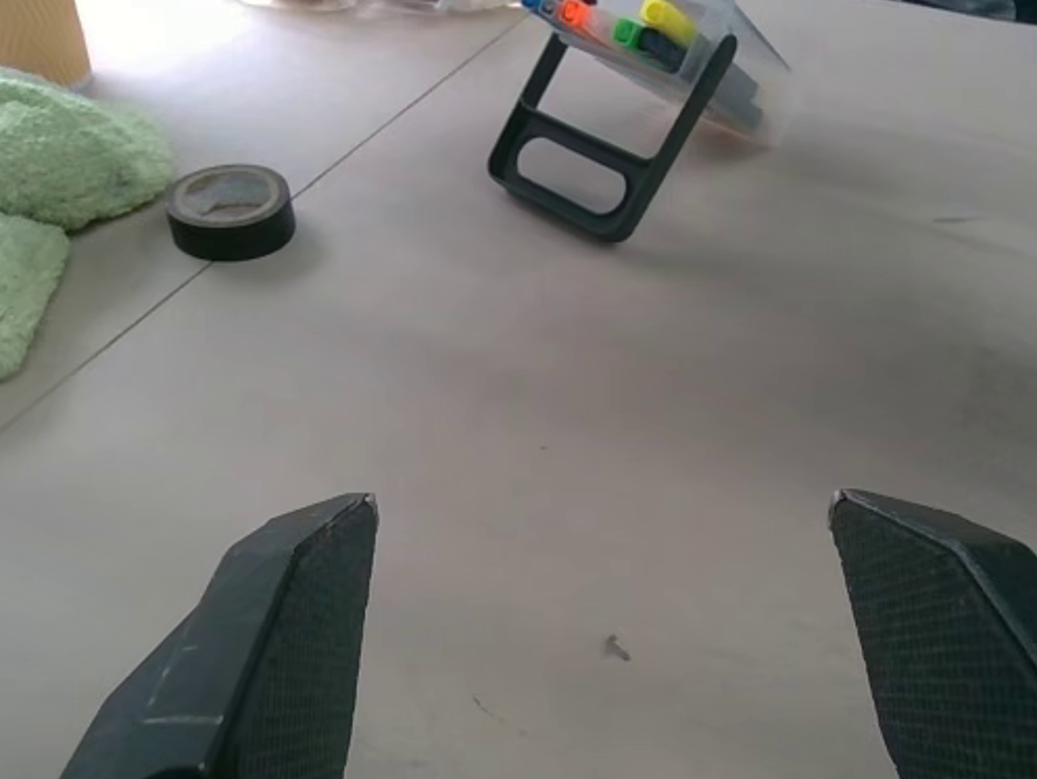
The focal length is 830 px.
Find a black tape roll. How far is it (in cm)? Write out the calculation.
Position in the image: (228, 214)
Opposite edges: (167, 213), (293, 213)
Span in the image = 293 - 167 = 126 px
Actual span ≈ 4.8 cm
Distance = focal length · actual span / span in the image = 830 · 4.8 / 126 = 31.6 cm
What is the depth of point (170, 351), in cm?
29.3
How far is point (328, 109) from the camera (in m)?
0.426
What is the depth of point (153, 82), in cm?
44.1
